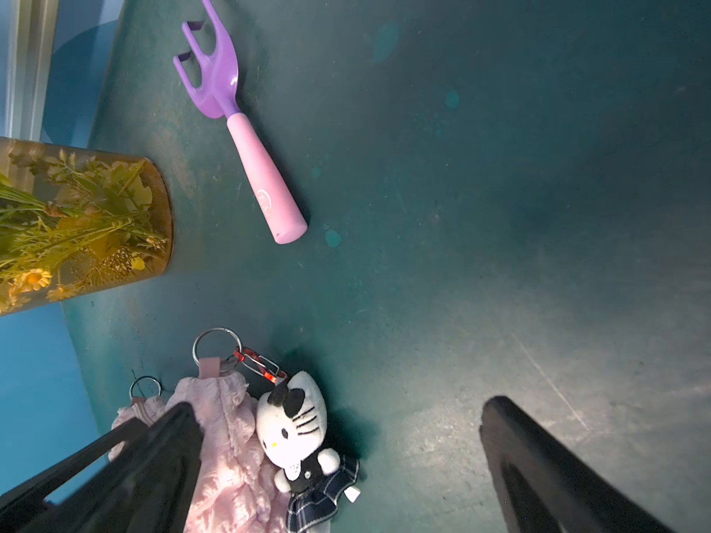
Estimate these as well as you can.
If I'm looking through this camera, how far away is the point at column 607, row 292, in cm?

roughly 13.8 centimeters

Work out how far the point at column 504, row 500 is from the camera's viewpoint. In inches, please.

roughly 3.4 inches

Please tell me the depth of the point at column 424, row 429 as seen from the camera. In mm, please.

roughly 197 millimeters

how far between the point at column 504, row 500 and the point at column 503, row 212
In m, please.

roughly 0.112 meters

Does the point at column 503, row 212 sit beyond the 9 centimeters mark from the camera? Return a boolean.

true

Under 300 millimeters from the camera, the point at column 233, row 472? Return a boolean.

true

